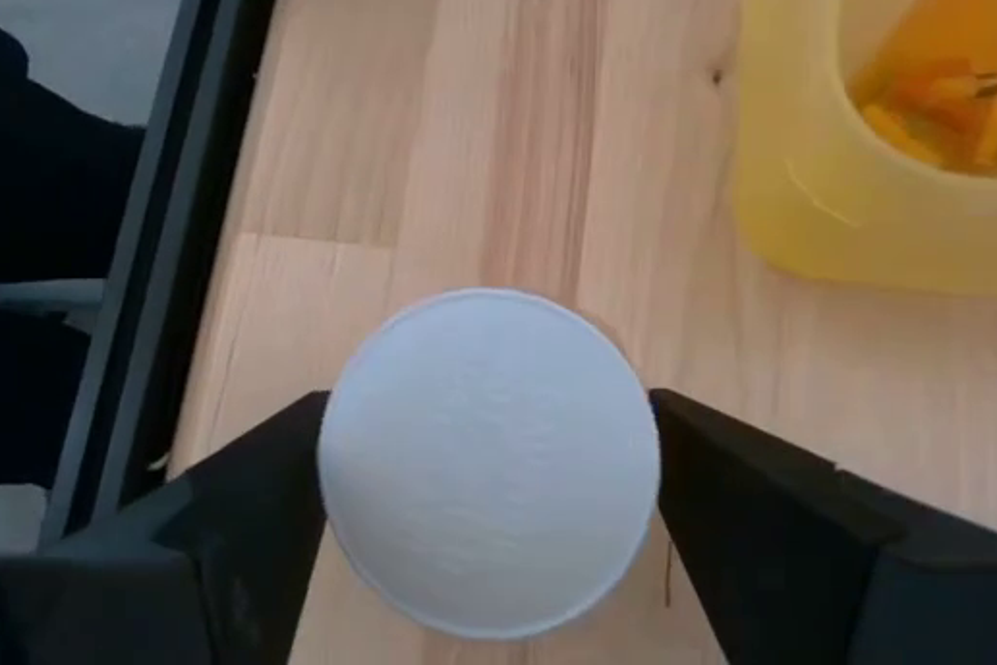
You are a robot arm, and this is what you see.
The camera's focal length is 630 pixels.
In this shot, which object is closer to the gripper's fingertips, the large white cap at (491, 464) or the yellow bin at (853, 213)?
large white cap
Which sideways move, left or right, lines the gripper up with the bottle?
right
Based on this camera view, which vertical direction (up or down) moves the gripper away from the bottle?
down
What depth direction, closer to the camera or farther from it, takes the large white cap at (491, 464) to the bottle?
farther
